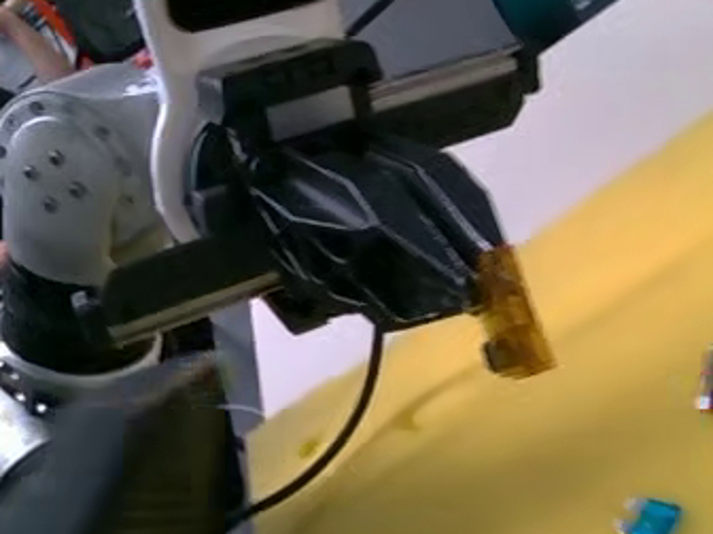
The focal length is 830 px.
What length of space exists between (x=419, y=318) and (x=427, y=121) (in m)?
0.078

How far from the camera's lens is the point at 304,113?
0.620ft

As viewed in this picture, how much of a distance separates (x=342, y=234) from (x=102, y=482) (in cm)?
8.2

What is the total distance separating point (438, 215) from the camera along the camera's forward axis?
139mm

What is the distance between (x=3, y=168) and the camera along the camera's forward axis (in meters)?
0.291

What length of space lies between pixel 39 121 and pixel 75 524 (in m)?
0.237

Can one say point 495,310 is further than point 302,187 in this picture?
No

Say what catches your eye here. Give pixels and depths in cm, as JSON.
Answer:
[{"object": "amber fuse", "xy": [512, 316], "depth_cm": 12.2}]

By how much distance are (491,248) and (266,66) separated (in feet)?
0.276

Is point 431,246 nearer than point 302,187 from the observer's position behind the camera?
Yes

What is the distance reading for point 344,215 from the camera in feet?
0.484

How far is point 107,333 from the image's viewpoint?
0.602 feet

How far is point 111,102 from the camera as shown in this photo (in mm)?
275

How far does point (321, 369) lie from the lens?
1.563 feet

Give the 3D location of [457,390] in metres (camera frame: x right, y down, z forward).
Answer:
(0.048, 0.060, 0.391)

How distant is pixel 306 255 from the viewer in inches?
6.50

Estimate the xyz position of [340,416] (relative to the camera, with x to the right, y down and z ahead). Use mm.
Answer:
(-8, 79, 431)

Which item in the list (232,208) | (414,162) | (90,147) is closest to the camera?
(414,162)
